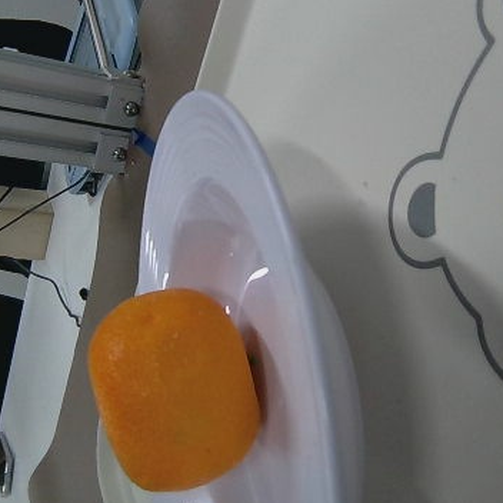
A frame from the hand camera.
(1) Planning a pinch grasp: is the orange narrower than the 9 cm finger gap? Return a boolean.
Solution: True
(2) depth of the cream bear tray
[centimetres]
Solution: Approx. 21.7 cm.
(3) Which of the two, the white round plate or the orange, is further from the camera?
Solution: The orange.
